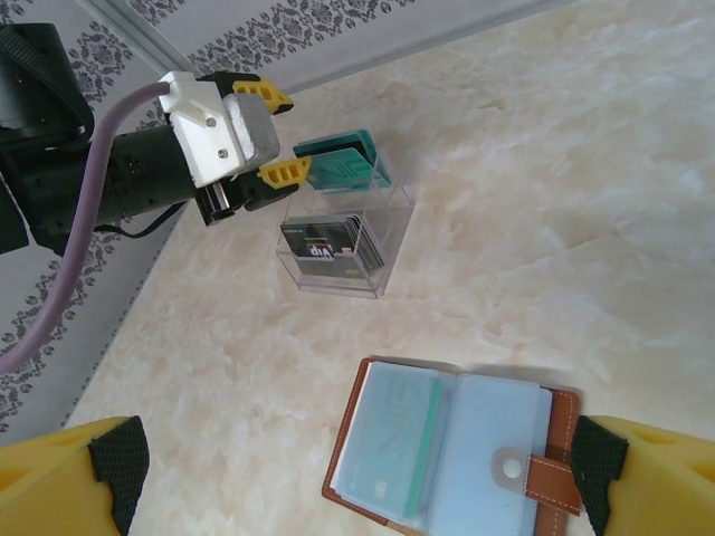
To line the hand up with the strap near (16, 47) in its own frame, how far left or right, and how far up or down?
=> It's 18.5 cm left and 8.0 cm up in the gripper's frame.
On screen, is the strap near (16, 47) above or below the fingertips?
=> The strap near (16, 47) appears above the fingertips in the image.
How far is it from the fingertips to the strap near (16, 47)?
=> 28.2 cm away.
